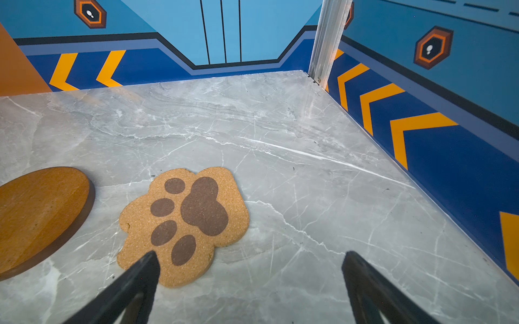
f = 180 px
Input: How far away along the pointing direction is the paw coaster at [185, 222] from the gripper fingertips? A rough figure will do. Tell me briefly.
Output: Approx. 73 millimeters.
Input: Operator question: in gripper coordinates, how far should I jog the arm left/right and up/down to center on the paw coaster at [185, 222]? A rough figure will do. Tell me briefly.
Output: It's 69 millimeters left and 46 millimeters down.
